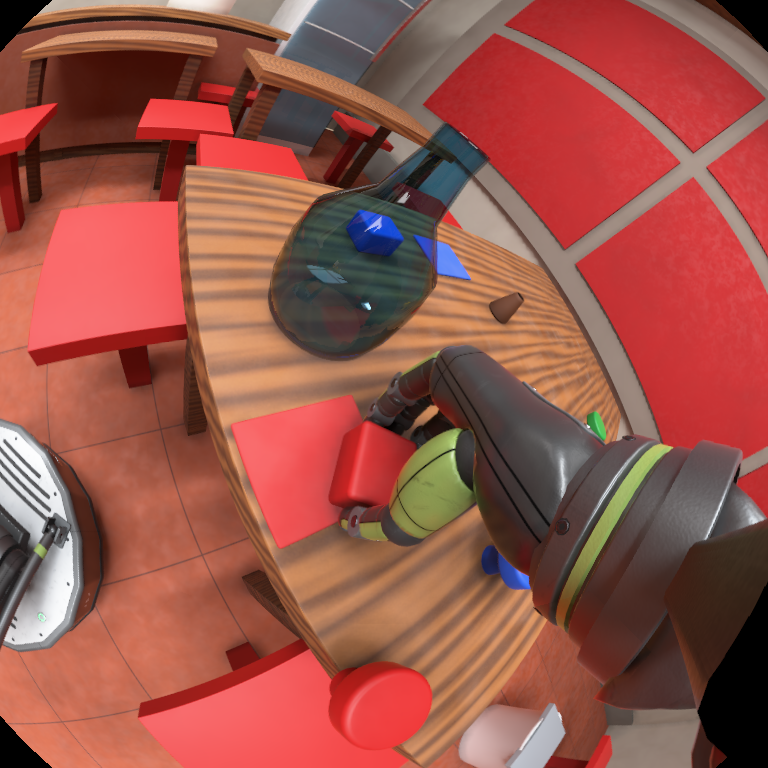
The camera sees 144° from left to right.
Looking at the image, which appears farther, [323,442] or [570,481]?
[323,442]

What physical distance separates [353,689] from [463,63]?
2961 millimetres

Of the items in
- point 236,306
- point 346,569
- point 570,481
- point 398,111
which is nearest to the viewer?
point 570,481

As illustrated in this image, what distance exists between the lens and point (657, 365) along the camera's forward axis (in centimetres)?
112.0

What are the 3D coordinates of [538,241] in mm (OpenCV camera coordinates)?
(897, -828, 1488)

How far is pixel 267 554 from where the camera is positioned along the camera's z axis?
0.148 metres

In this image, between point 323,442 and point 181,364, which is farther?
point 181,364

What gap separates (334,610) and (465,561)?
118 mm

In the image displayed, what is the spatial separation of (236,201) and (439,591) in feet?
1.256

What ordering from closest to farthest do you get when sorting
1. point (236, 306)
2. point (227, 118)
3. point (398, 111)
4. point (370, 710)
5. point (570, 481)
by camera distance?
point (570, 481)
point (370, 710)
point (236, 306)
point (227, 118)
point (398, 111)

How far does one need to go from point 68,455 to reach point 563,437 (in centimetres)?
104.6

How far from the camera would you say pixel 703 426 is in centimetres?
94.1

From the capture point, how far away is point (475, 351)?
0.424 feet

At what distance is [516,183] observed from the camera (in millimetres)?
1462

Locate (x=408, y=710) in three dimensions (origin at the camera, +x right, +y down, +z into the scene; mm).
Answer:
(13, 168, 92)

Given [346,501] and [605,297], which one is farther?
[605,297]

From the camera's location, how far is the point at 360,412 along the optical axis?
0.722 ft

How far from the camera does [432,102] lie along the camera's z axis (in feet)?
5.455

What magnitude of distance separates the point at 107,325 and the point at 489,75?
258.5 centimetres

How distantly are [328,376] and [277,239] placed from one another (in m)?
0.143

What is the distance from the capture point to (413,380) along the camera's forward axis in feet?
0.530

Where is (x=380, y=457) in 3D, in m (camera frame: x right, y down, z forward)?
(-0.002, 0.043, 0.174)

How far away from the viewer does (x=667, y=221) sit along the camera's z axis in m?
0.904
